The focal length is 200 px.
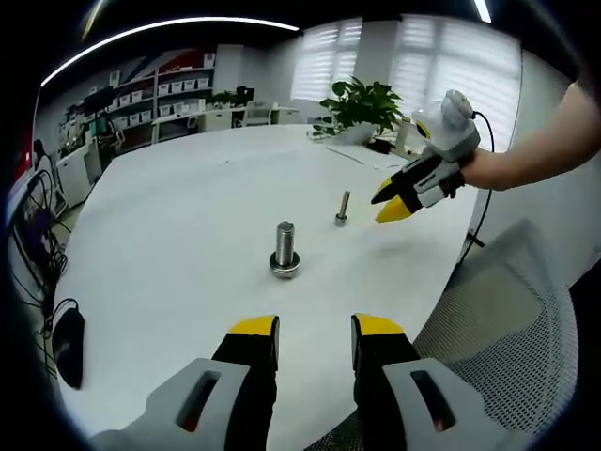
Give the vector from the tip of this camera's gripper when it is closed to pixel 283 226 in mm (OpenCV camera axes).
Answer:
(-26, -53, 78)

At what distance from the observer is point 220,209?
32.9cm

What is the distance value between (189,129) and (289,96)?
2.48m

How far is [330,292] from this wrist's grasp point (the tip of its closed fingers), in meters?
0.11

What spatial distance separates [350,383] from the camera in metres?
0.14

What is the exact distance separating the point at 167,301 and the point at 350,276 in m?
0.23

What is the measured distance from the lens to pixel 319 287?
22.8cm

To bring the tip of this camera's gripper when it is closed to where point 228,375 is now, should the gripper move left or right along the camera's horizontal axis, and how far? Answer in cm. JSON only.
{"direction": "left", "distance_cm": 2.6}

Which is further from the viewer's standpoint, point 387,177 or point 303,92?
point 303,92

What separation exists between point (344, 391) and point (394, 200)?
0.23 m

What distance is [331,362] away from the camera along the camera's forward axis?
15.7 cm

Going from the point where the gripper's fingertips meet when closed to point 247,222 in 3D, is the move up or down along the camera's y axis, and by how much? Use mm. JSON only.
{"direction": "up", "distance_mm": 62}

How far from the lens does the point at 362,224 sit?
349mm

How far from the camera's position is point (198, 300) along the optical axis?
18.7 centimetres

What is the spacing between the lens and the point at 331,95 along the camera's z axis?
307.9 cm

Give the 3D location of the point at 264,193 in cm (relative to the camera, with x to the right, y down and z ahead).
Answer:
(-9.6, -7.4, 39.4)

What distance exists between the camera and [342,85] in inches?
31.74

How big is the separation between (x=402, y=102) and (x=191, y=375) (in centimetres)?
301.9

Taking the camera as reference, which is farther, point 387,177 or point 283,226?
point 387,177

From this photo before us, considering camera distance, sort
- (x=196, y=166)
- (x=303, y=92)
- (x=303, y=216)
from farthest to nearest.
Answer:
(x=303, y=92)
(x=196, y=166)
(x=303, y=216)

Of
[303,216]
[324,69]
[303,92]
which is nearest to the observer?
[303,216]

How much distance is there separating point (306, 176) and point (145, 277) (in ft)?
1.37

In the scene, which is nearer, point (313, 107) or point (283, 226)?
point (283, 226)

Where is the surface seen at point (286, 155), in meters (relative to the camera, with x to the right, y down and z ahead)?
(-0.080, -0.240, 0.613)

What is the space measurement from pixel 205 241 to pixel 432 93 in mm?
2871

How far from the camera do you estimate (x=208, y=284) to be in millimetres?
206

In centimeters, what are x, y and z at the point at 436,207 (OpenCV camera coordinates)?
(34.8, -6.2, 47.4)
